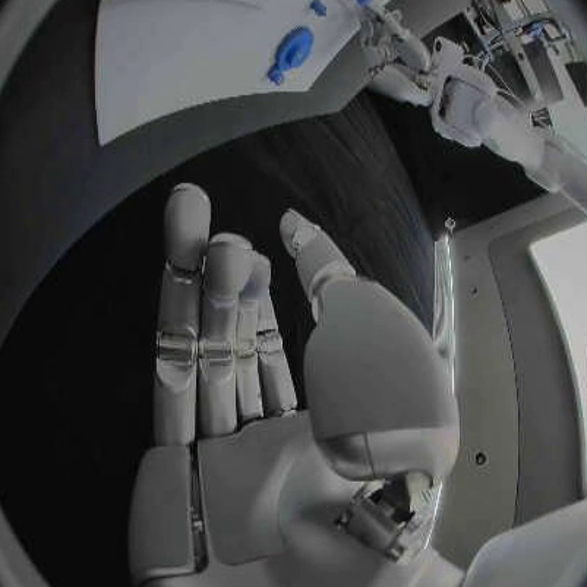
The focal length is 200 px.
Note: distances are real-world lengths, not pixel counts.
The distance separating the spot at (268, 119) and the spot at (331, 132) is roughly 0.99 m.
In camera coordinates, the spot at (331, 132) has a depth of 1.13 m.
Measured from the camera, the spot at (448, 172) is 2.06 m away.
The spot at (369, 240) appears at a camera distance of 1.19 m.
